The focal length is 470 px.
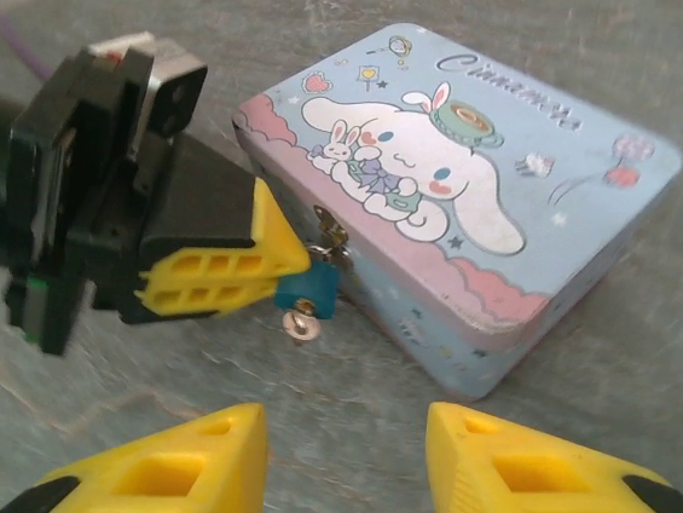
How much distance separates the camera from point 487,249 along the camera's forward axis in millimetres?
180

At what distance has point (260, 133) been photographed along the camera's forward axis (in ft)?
0.77

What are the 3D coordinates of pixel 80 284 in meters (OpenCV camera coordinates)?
(-0.086, 0.009, 0.156)

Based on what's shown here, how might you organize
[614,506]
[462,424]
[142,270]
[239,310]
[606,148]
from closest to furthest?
[614,506] < [462,424] < [142,270] < [606,148] < [239,310]

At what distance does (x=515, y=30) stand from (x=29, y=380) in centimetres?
42.6

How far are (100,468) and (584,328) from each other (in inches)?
9.09

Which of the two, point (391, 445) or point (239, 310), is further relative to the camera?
point (239, 310)

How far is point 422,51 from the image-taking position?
0.26m

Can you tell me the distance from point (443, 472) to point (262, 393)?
0.17 m

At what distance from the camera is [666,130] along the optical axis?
1.008 ft

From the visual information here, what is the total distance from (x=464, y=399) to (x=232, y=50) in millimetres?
353

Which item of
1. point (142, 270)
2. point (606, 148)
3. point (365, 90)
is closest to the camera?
point (142, 270)

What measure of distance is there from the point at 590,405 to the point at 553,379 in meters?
0.02

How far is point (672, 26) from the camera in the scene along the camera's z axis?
0.37m

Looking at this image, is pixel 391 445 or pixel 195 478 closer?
pixel 195 478

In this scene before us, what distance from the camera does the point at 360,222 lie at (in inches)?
7.70

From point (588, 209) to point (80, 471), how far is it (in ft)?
0.60

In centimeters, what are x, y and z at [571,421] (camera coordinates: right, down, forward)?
(10.4, 7.5, 21.3)

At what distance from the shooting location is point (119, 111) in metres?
0.15

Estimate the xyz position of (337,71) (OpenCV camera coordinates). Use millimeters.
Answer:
(-2, -100, 254)

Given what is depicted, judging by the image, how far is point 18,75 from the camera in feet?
1.42

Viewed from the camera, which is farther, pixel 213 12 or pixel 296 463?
pixel 213 12

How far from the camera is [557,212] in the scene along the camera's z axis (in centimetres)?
18.6
